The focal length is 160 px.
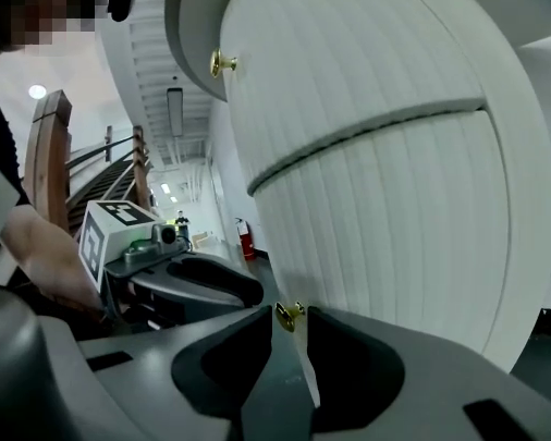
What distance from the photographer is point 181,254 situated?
0.195 meters

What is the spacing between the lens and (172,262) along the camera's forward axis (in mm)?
169

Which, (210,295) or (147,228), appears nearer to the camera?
(210,295)

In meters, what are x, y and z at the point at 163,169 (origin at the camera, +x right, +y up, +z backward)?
(-2.900, 1.344, -3.839)

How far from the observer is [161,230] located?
0.177 metres

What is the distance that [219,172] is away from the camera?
8.858 feet

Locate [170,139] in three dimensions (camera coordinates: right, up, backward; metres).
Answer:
(-2.142, 1.641, -2.935)

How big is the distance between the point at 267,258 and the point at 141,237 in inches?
56.61

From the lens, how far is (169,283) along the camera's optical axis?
12.8 cm

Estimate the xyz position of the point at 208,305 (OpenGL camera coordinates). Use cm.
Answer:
(-5.4, -6.6, -11.8)

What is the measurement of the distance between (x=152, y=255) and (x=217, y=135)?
272.6 cm

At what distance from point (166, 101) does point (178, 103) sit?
498 mm

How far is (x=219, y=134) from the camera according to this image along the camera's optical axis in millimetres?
2256

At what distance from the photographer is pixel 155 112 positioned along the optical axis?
2.173 metres

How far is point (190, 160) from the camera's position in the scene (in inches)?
152.46

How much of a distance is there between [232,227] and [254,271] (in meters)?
1.446

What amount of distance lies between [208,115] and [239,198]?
2.068 metres

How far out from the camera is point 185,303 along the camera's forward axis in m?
0.119

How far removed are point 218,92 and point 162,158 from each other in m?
4.355
